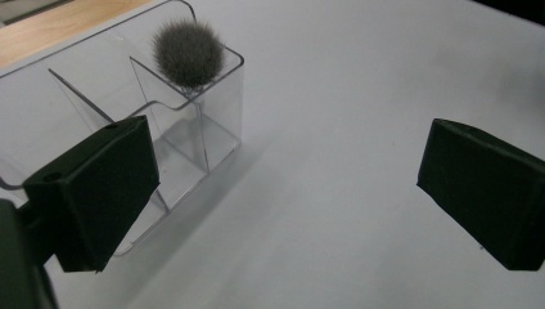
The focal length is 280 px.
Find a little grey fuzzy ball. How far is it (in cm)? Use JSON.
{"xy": [188, 54], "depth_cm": 10.6}
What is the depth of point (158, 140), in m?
0.147
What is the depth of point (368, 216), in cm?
21.1
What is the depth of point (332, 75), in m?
0.300
